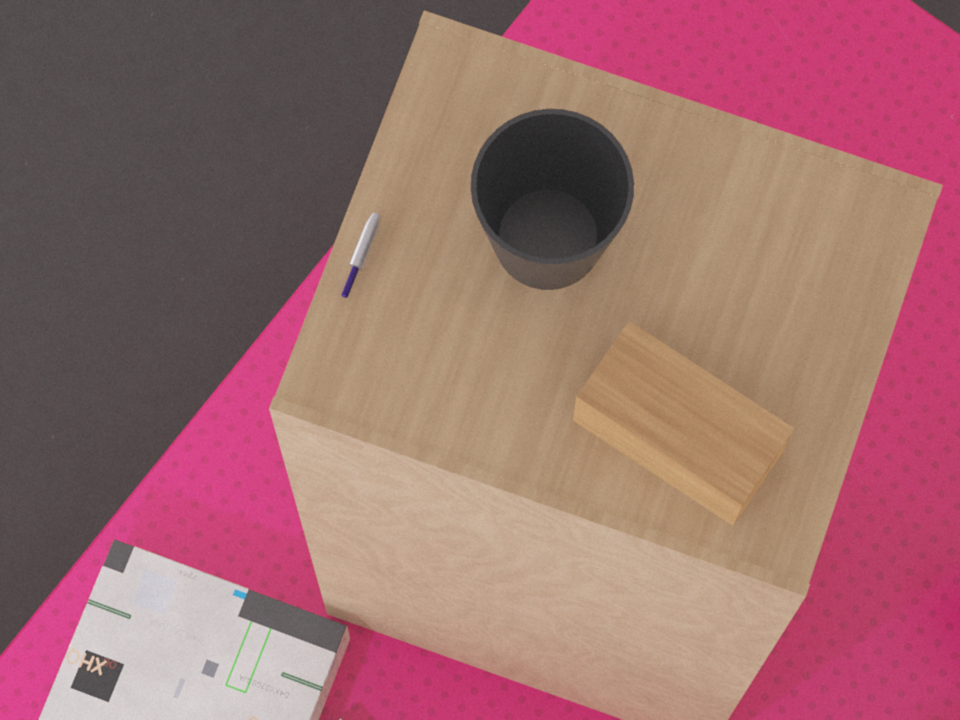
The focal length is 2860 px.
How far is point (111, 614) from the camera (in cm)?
211.0
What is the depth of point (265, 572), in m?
2.179
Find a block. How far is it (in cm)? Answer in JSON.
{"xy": [681, 423], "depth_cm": 149.3}
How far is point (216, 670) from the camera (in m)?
2.100
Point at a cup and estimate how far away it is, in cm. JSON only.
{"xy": [551, 195], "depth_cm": 157.5}
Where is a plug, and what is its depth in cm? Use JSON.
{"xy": [362, 251], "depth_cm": 156.3}
